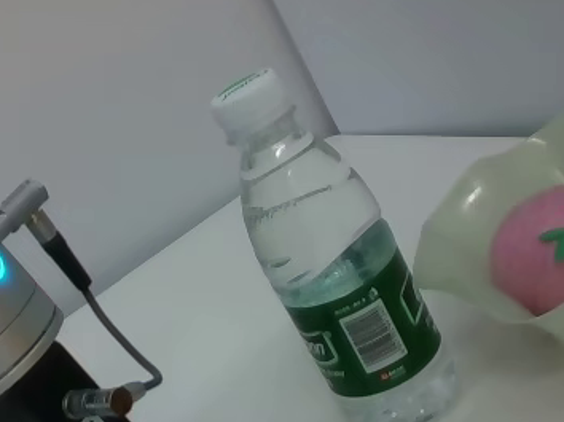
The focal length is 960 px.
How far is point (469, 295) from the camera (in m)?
0.433
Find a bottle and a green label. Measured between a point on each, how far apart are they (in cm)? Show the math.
Bottle: pixel (324, 244), depth ≈ 41.3 cm
Green label: pixel (370, 339), depth ≈ 42.9 cm
Difference in the image plane ≈ 4.7 cm
Depth difference = 42.9 − 41.3 = 1.6 cm
Total distance = √(difference in the image plane² + depth difference²) = √(4.7² + 1.6²) = 5.0 cm
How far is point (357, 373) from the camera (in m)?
0.439
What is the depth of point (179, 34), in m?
0.839
